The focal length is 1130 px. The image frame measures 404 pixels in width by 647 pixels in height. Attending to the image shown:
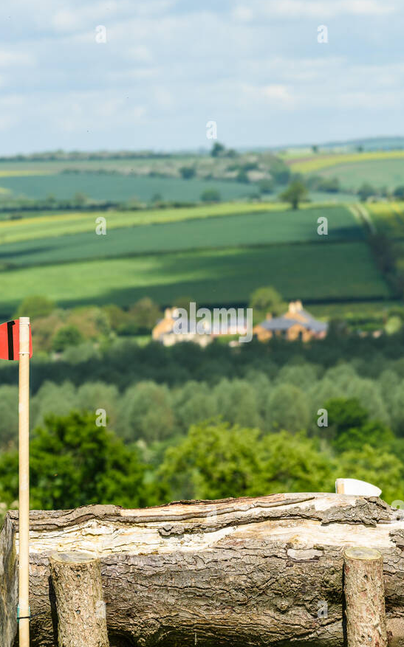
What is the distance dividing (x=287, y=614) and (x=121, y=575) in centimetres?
159

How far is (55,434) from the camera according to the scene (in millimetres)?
44287

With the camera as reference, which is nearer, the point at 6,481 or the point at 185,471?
the point at 6,481

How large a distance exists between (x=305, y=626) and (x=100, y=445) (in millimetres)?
33701

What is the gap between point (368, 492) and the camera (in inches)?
455

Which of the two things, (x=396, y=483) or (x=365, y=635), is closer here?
(x=365, y=635)

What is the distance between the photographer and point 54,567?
404 inches

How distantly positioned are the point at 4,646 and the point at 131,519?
183 centimetres

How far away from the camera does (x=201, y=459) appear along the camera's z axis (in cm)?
5053

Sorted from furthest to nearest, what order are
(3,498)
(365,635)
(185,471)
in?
(185,471), (3,498), (365,635)

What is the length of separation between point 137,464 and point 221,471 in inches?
188

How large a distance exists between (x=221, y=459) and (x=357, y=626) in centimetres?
4122

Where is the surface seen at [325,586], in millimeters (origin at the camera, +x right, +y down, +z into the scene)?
(1142, 2442, 10375)

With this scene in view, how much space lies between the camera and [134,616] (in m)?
10.5

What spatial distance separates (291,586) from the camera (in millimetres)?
10377

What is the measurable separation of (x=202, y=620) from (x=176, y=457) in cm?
4469

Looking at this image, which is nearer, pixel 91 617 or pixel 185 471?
pixel 91 617

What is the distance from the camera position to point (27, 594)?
10.2 metres

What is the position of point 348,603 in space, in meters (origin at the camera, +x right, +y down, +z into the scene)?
(1.34, 2.56, 10.24)

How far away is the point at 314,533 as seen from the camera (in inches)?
416

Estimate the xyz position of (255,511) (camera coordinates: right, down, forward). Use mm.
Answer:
(517, 1806, 10767)

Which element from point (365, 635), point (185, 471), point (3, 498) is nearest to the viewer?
point (365, 635)

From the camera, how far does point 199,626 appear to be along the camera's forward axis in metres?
10.5
